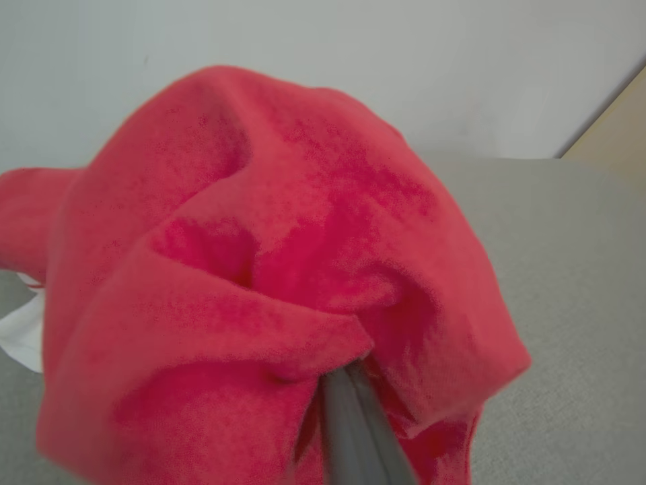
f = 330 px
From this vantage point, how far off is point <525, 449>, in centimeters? 20.6 centimeters
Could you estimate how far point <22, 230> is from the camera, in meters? 0.130 meters
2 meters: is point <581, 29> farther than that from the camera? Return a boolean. false
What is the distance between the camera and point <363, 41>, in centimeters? 53.4 centimeters
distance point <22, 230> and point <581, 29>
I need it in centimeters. 98.6 centimeters
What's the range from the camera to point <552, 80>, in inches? 31.2 inches
